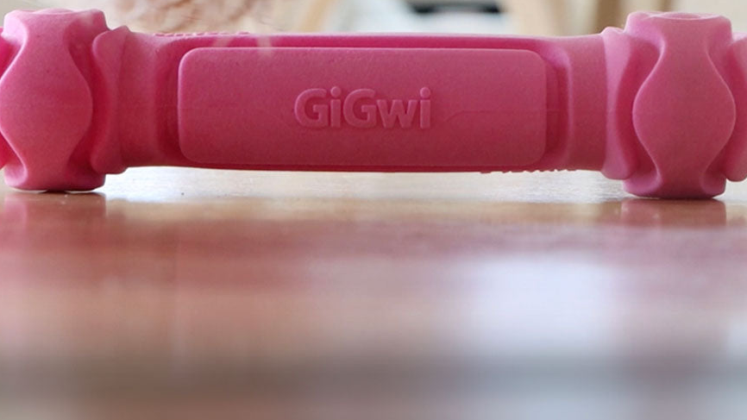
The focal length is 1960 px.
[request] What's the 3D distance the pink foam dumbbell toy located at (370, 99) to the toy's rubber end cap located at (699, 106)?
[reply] 0.075 m.
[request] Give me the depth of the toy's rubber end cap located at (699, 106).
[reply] 0.445 m.
